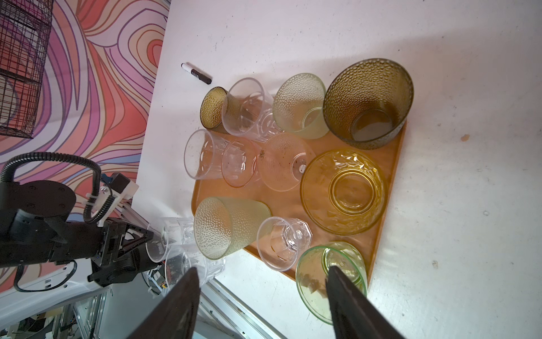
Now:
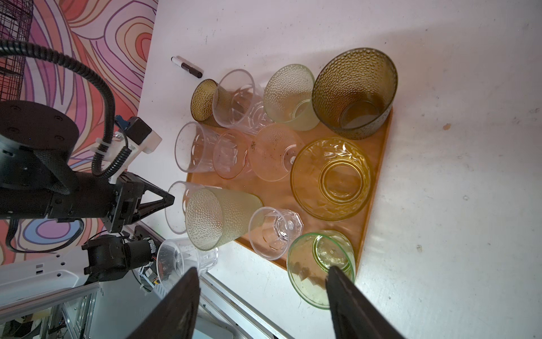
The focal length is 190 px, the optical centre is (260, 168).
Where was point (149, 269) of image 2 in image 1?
[157, 273]
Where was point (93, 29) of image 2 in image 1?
[107, 37]
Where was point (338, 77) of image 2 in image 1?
[350, 87]
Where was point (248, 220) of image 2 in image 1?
[256, 229]
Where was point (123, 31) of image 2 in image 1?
[136, 38]
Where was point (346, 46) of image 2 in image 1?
[357, 53]
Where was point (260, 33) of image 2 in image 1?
[270, 40]
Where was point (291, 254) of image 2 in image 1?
[300, 266]
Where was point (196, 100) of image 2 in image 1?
[205, 107]
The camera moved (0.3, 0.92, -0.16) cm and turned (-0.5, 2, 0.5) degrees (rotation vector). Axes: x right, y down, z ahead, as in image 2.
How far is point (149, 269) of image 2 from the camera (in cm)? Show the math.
Match in image 1: (157, 273)
Lens distortion: small, but non-square pixels can throw off triangulation
Estimated depth: about 50.6 cm
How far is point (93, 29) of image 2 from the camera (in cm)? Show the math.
Match in image 1: (107, 37)
Lens distortion: small, but non-square pixels can throw off triangulation
Estimated depth: about 57.7 cm
